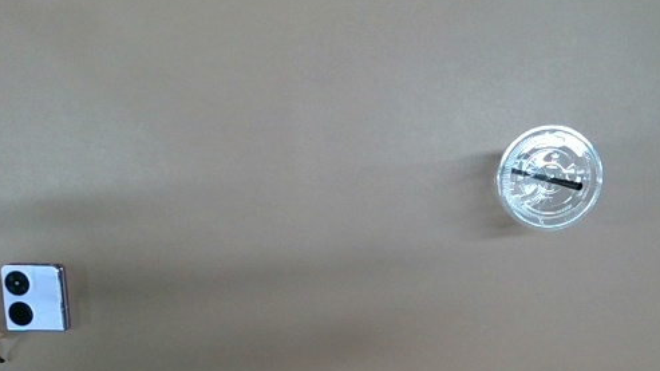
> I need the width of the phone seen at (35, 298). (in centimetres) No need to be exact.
About 8 cm
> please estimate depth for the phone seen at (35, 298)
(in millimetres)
About 658 mm
